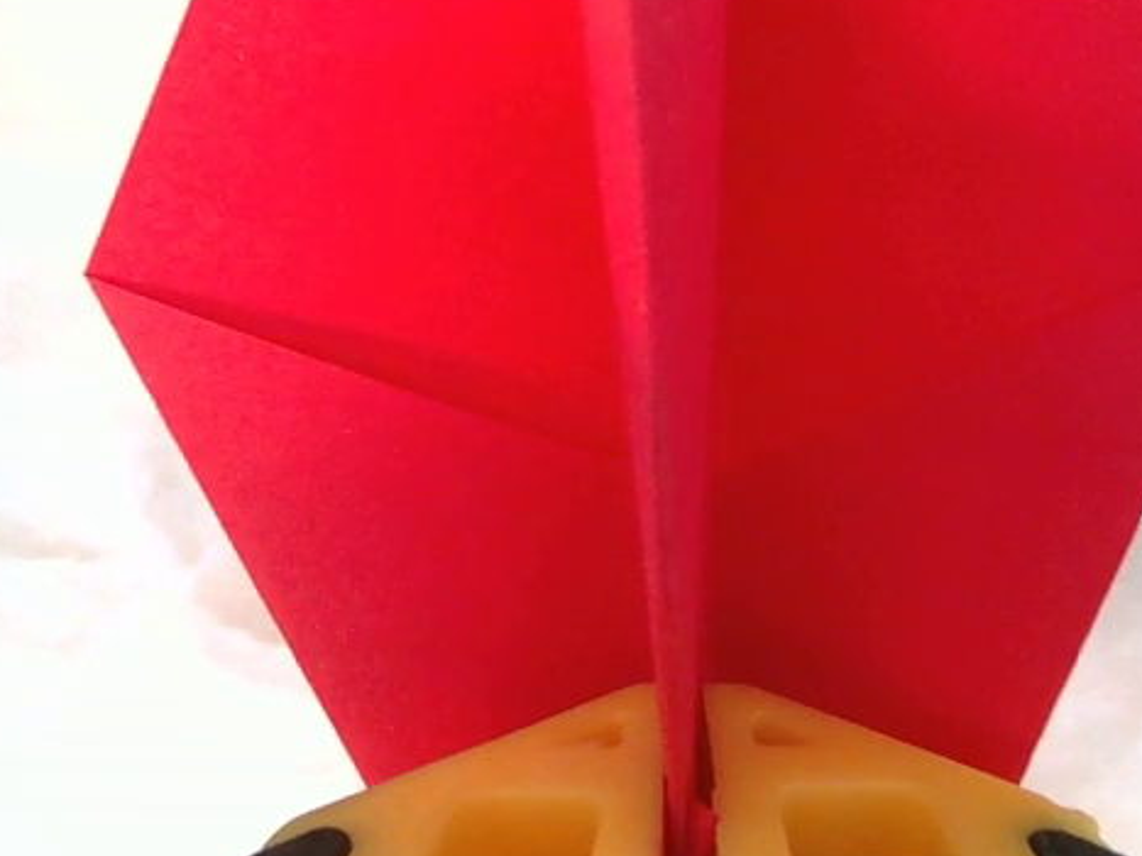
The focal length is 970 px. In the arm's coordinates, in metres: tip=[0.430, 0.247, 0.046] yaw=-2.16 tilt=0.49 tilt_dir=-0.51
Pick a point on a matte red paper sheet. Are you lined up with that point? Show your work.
Matte red paper sheet: pixel (566, 421)
Going straight down, the gripper lands at: (704, 639)
Gap right in the picture ≈ -0.011 m
Gap up in the picture ≈ 0.030 m
Picture right, in the arm's axes = (cos(yaw), sin(yaw)) = (cos(-2.16), sin(-2.16)) = (-0.556, -0.831)
Picture up, in the arm's axes = (-sin(yaw), cos(yaw)) = (0.831, -0.556)
Move = gap right · picture right + gap up · picture up = -0.011 · (-0.556, -0.831) + 0.030 · (0.831, -0.556) = (0.031, -0.008) m
New position = tip + move = (0.430, 0.247) + (0.031, -0.008) = (0.461, 0.239) m
Length of the move = √(0.031² + (-0.008)²) = 0.032 m
Lined up (within 0.02 m)? 0.032 ≥ 0.02, so no
